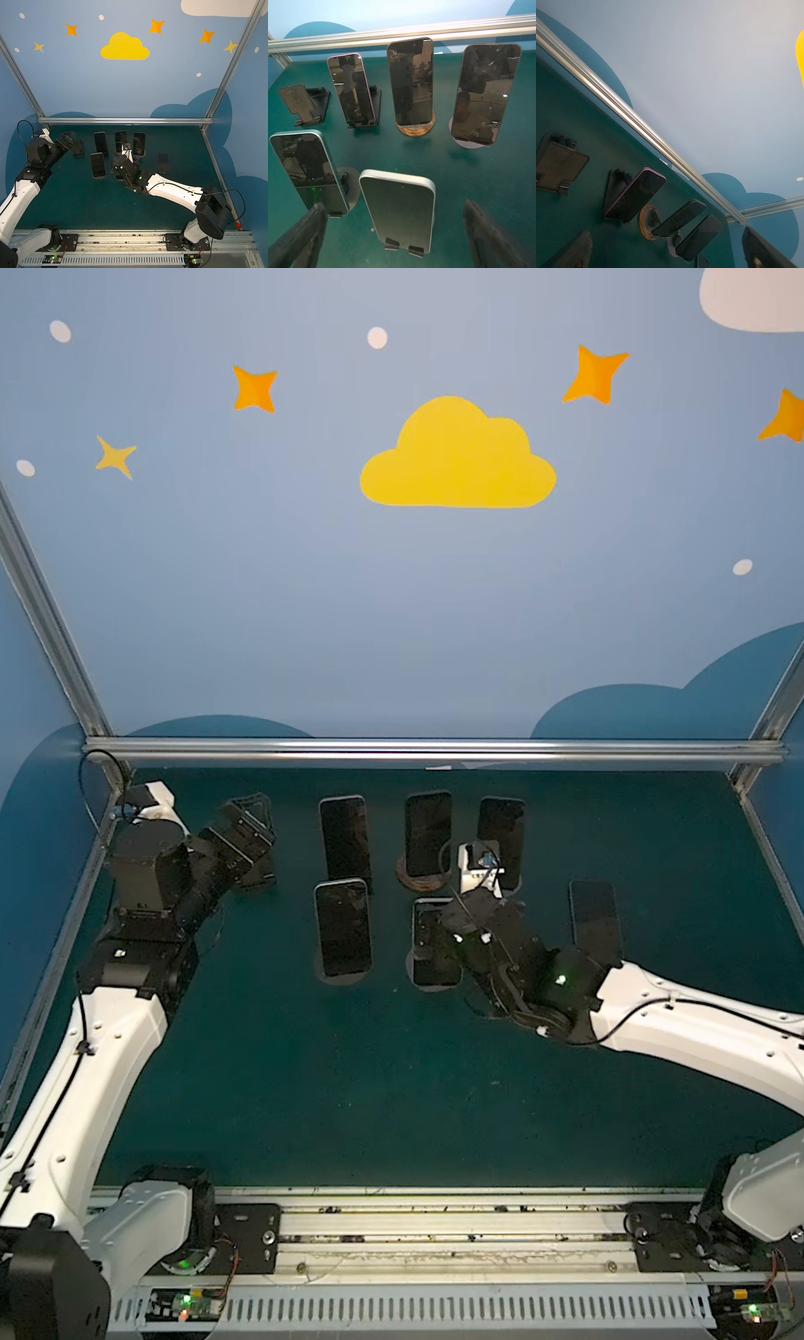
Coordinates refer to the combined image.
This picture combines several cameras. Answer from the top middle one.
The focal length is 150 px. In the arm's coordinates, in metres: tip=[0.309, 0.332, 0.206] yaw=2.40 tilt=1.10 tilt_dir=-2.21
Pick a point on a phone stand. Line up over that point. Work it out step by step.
Phone stand: pixel (392, 244)
Going straight down, the gripper lands at: (406, 221)
Gap right in the image ≈ -0.031 m
Gap up in the image ≈ -0.019 m
Image right, in the arm's axes = (cos(yaw), sin(yaw)) = (cos(2.40), sin(2.40)) = (-0.737, 0.675)
Image up, in the arm's axes = (-sin(yaw), cos(yaw)) = (-0.675, -0.737)
Move = gap right × image right + gap up × image up = -0.031 × (-0.737, 0.675) + (-0.019) × (-0.675, -0.737) = (0.036, -0.007) m
New position = tip + move = (0.309, 0.332) + (0.036, -0.007) = (0.345, 0.325) m
Length of the move = √(0.036² + (-0.007)²) = 0.037 m
Lined up before moving (within 0.02 m)? 0.037 ≥ 0.02, so no
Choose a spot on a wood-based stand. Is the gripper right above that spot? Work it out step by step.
Wood-based stand: pixel (416, 132)
Going straight down, the gripper lands at: (406, 221)
Gap right in the image ≈ 0.022 m
Gap up in the image ≈ 0.164 m
Image right, in the arm's axes = (cos(yaw), sin(yaw)) = (cos(2.40), sin(2.40)) = (-0.737, 0.675)
Image up, in the arm's axes = (-sin(yaw), cos(yaw)) = (-0.675, -0.737)
Move = gap right × image right + gap up × image up = 0.022 × (-0.737, 0.675) + 0.164 × (-0.675, -0.737) = (-0.127, -0.106) m
New position = tip + move = (0.309, 0.332) + (-0.127, -0.106) = (0.182, 0.226) m
Length of the move = √((-0.127)² + (-0.106)²) = 0.165 m
Lined up (within 0.02 m)? 0.165 ≥ 0.02, so no
